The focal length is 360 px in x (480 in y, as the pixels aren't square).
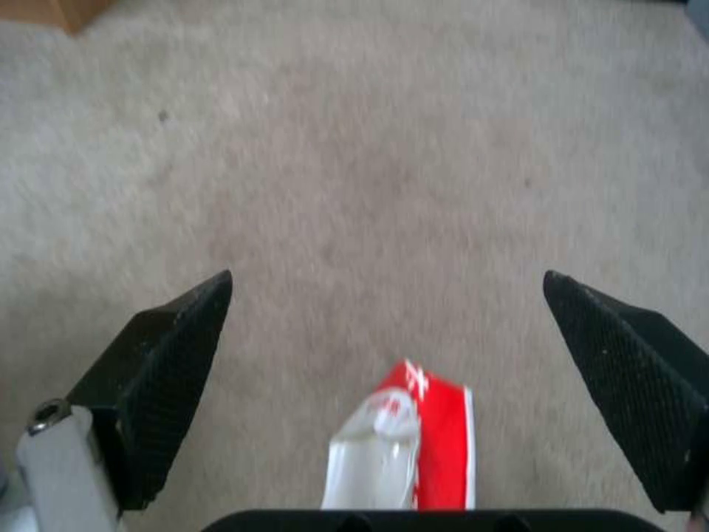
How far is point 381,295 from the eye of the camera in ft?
1.059

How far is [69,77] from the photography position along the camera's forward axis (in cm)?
46.6

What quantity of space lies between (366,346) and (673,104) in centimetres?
50.6

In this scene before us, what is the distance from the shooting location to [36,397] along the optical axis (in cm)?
26.4

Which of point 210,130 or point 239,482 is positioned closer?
point 239,482

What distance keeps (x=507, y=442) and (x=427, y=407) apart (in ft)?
0.248

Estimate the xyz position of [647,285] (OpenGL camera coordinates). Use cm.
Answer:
(28.1, -1.4, -34.0)

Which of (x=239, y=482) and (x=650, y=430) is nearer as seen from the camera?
(x=650, y=430)

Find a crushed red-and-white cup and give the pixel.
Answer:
[403, 450]

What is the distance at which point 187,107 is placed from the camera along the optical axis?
1.417 ft

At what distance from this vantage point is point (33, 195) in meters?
0.353

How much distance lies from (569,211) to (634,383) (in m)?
0.347

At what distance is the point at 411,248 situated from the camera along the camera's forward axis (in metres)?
0.350

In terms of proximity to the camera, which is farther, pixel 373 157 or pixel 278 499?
pixel 373 157

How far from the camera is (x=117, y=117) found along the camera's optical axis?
0.417m

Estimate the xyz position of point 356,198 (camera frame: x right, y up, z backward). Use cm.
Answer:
(0.2, 5.3, -37.6)

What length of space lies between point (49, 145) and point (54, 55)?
182mm

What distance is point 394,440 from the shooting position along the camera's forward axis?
8.14 inches
